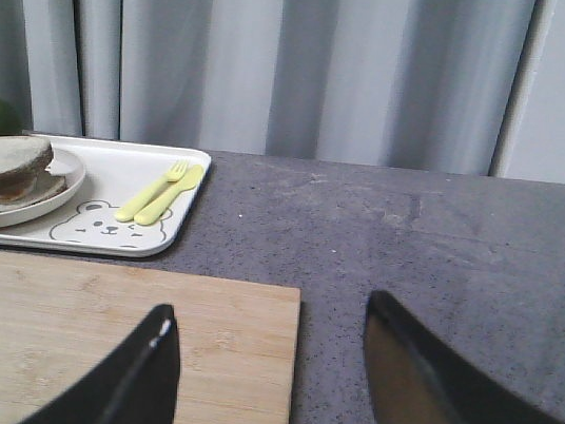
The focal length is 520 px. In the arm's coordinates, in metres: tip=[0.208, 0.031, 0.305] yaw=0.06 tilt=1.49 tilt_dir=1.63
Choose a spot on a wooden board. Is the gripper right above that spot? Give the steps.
Wooden board: pixel (31, 322)
Spot straight below the gripper: below the image
Offset right in the image ~ -0.171 m
Offset up in the image ~ 0.216 m
Image right, in the arm's axes = (cos(yaw), sin(yaw)) = (cos(0.06), sin(0.06)) = (0.998, 0.060)
Image up, in the arm's axes = (-sin(yaw), cos(yaw)) = (-0.060, 0.998)
Move = offset right * image right + offset up * image up = -0.171 * (0.998, 0.060) + 0.216 * (-0.060, 0.998) = (-0.184, 0.205) m
New position = tip + move = (0.208, 0.031) + (-0.184, 0.205) = (0.024, 0.236) m
Length of the move = sqrt((-0.184)**2 + 0.205**2) = 0.275 m
Lined up (within 0.02 m)? 0.275 >= 0.02, so no
